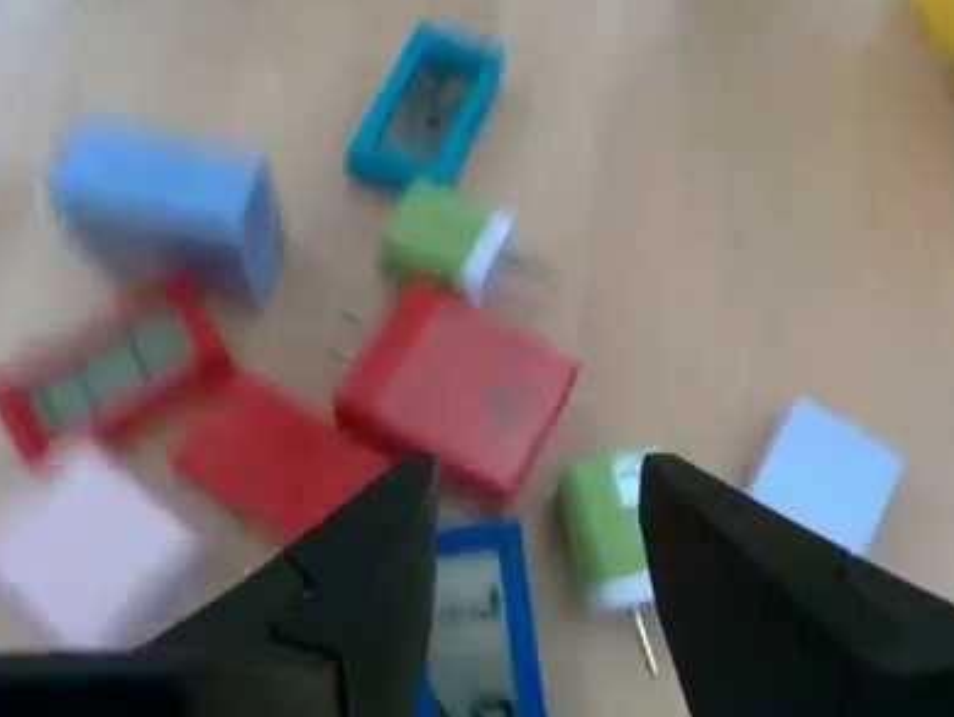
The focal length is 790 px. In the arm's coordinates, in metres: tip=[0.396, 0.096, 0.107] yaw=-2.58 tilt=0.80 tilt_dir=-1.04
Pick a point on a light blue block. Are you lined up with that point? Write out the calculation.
Light blue block: pixel (830, 471)
Going straight down, the gripper lands at: (502, 601)
Error right in the picture ≈ 0.090 m
Error up in the picture ≈ 0.034 m
Picture right, in the arm's axes = (cos(yaw), sin(yaw)) = (cos(-2.58), sin(-2.58)) = (-0.846, -0.533)
Picture up, in the arm's axes = (-sin(yaw), cos(yaw)) = (0.533, -0.846)
Move = error right × picture right + error up × picture up = 0.090 × (-0.846, -0.533) + 0.034 × (0.533, -0.846) = (-0.058, -0.077) m
Goal = tip + move = (0.396, 0.096) + (-0.058, -0.077) = (0.338, 0.019) m
Distance to move = √((-0.058)² + (-0.077)²) = 0.096 m
Lined up (within 0.02 m)? 0.096 ≥ 0.02, so no
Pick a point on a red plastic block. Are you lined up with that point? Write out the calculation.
Red plastic block: pixel (456, 392)
Going straight down, the gripper lands at: (502, 601)
Error right in the picture ≈ -0.013 m
Error up in the picture ≈ 0.051 m
Picture right, in the arm's axes = (cos(yaw), sin(yaw)) = (cos(-2.58), sin(-2.58)) = (-0.846, -0.533)
Picture up, in the arm's axes = (-sin(yaw), cos(yaw)) = (0.533, -0.846)
Move = error right × picture right + error up × picture up = -0.013 × (-0.846, -0.533) + 0.051 × (0.533, -0.846) = (0.038, -0.036) m
Goal = tip + move = (0.396, 0.096) + (0.038, -0.036) = (0.434, 0.060) m
Distance to move = √(0.038² + (-0.036)²) = 0.052 m
Lined up (within 0.02 m)? 0.052 ≥ 0.02, so no
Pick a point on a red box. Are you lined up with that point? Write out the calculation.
Red box: pixel (167, 299)
Going straight down, the gripper lands at: (502, 601)
Error right in the picture ≈ -0.098 m
Error up in the picture ≈ 0.084 m
Picture right, in the arm's axes = (cos(yaw), sin(yaw)) = (cos(-2.58), sin(-2.58)) = (-0.846, -0.533)
Picture up, in the arm's axes = (-sin(yaw), cos(yaw)) = (0.533, -0.846)
Move = error right × picture right + error up × picture up = -0.098 × (-0.846, -0.533) + 0.084 × (0.533, -0.846) = (0.128, -0.019) m
Goal = tip + move = (0.396, 0.096) + (0.128, -0.019) = (0.524, 0.077) m
Distance to move = √(0.128² + (-0.019)²) = 0.129 m
Lined up (within 0.02 m)? 0.129 ≥ 0.02, so no
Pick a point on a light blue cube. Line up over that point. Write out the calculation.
Light blue cube: pixel (167, 201)
Going straight down, the gripper lands at: (502, 601)
Error right in the picture ≈ -0.091 m
Error up in the picture ≈ 0.096 m
Picture right, in the arm's axes = (cos(yaw), sin(yaw)) = (cos(-2.58), sin(-2.58)) = (-0.846, -0.533)
Picture up, in the arm's axes = (-sin(yaw), cos(yaw)) = (0.533, -0.846)
Move = error right × picture right + error up × picture up = -0.091 × (-0.846, -0.533) + 0.096 × (0.533, -0.846) = (0.128, -0.033) m
Goal = tip + move = (0.396, 0.096) + (0.128, -0.033) = (0.524, 0.063) m
Distance to move = √(0.128² + (-0.033)²) = 0.132 m
Lined up already (within 0.02 m)? 0.132 ≥ 0.02, so no
